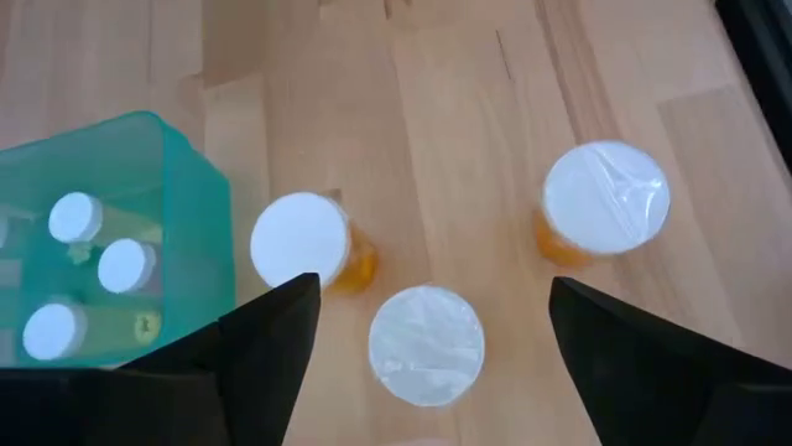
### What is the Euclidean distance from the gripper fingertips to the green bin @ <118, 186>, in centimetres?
26.2 centimetres.

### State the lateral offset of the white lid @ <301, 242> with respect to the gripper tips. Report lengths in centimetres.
5.5 centimetres left.

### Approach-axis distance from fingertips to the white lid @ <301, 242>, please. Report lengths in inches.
2.8 inches.

